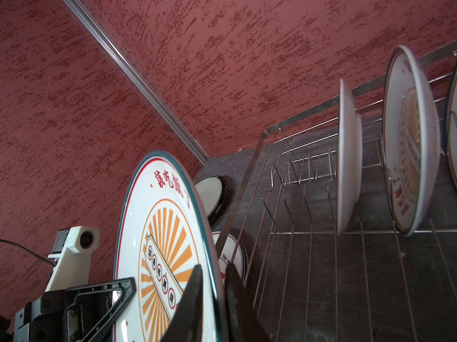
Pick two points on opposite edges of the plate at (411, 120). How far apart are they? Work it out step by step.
Physical span ≈ 14.8 cm
Edge pixels: (411, 52), (411, 233)
Apparent span = 233 − 52 = 181 px
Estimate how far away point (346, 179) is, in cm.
17.6
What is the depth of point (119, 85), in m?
0.75
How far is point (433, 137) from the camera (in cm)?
14.0
